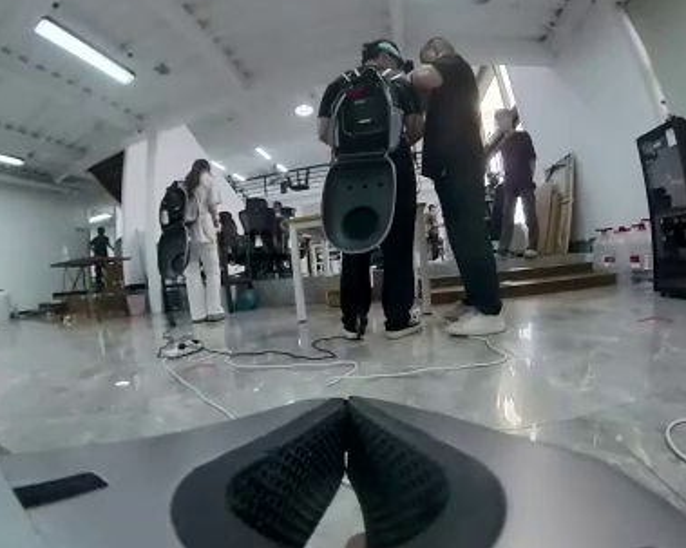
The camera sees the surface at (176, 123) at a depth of 3.22 metres.
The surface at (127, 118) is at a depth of 3.05 metres.
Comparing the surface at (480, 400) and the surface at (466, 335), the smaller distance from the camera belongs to the surface at (480, 400).
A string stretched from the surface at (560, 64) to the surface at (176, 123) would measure 5.06 metres.
